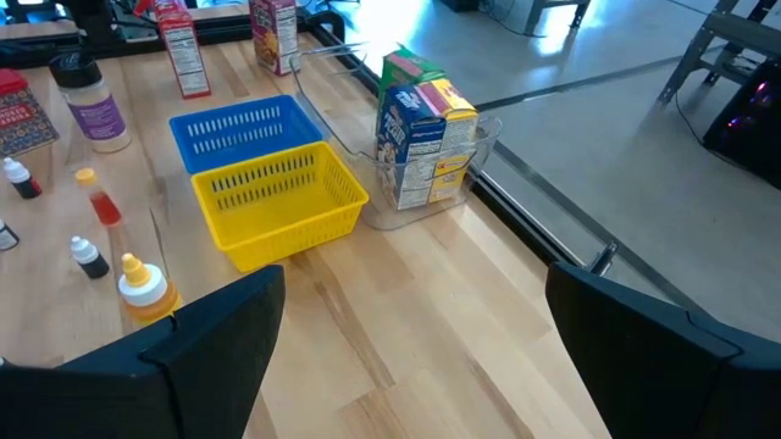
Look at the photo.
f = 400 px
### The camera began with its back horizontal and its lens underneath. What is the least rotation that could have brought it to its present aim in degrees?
44 deg.

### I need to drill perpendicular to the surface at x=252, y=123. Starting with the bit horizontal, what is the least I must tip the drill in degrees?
10 deg.

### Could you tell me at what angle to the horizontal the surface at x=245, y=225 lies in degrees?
3 deg.

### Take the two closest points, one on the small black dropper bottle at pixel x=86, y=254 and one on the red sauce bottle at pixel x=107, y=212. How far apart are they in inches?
2.3 inches.

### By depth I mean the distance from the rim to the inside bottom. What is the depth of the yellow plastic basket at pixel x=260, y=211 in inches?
2.2 inches.

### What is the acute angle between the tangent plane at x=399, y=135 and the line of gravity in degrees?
4 deg.

